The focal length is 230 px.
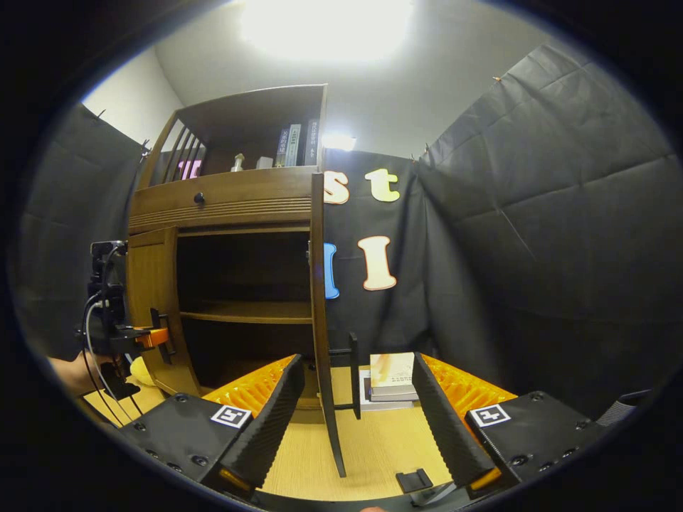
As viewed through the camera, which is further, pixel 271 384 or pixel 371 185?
pixel 371 185

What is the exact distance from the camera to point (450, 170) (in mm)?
935

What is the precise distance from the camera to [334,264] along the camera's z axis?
110.7cm

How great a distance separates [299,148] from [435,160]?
83.1 centimetres

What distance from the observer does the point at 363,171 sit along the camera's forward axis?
52.96 inches

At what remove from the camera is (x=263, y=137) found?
2.723 feet

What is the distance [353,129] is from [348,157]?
0.284 m

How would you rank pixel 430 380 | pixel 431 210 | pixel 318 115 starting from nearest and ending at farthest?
1. pixel 430 380
2. pixel 318 115
3. pixel 431 210

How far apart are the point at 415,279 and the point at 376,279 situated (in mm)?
216

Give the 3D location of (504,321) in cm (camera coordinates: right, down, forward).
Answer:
(54.0, 24.6, 59.2)

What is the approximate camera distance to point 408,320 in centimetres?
111.0

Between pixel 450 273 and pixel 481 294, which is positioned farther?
pixel 450 273

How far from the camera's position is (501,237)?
613 millimetres

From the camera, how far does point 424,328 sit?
107.5 centimetres

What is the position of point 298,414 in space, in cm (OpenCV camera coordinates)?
(-13.1, 49.4, 48.4)

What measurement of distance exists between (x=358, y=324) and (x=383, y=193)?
0.844 metres

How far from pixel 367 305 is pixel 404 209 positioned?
0.642 m

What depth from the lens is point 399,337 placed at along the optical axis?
3.622 ft

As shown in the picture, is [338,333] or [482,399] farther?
[338,333]

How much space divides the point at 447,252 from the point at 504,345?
0.545m

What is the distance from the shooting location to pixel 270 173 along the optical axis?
48.4cm

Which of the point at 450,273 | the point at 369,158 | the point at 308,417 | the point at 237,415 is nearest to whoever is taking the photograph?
the point at 237,415

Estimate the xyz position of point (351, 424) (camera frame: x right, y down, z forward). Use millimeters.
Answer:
(16, 518, 460)
